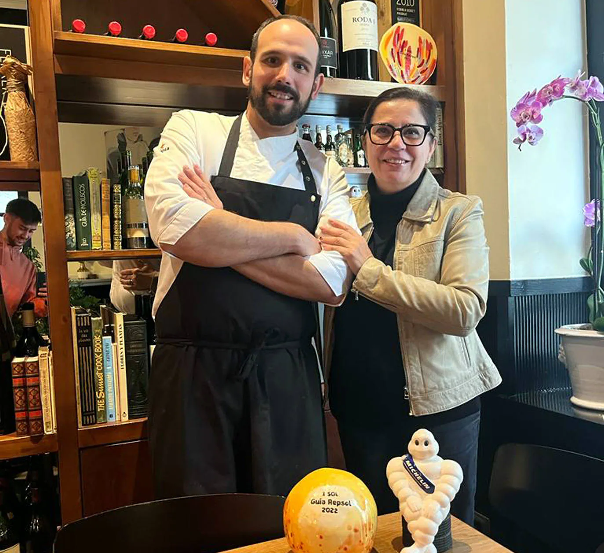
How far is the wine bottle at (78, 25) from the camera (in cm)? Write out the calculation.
Edge pixels: (71, 26), (86, 26)
Actual size: about 4.0 cm
Size in pixels = 86 - 71 = 15 px
Focal length: about 570 px
Distance from the camera = focal length * actual size / size in pixels = 570 * 4.0 / 15 = 152.0 cm
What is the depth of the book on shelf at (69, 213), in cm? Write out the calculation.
Edge pixels: (67, 177), (71, 250)
Actual size: about 20.6 cm
Size in pixels = sqrt((71 - 67)^2 + (250 - 177)^2) = 73 px
Distance from the camera = focal length * actual size / size in pixels = 570 * 20.6 / 73 = 160.8 cm
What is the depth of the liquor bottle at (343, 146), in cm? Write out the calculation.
Edge pixels: (340, 124), (344, 167)
Actual size: about 15.1 cm
Size in pixels = sqrt((344 - 340)^2 + (167 - 124)^2) = 43 px
Distance from the camera = focal length * actual size / size in pixels = 570 * 15.1 / 43 = 200.2 cm
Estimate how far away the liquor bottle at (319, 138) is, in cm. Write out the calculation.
Edge pixels: (318, 125), (319, 150)
Actual size: about 9.0 cm
Size in pixels = sqrt((319 - 318)^2 + (150 - 125)^2) = 25 px
Distance from the camera = focal length * actual size / size in pixels = 570 * 9.0 / 25 = 205.2 cm
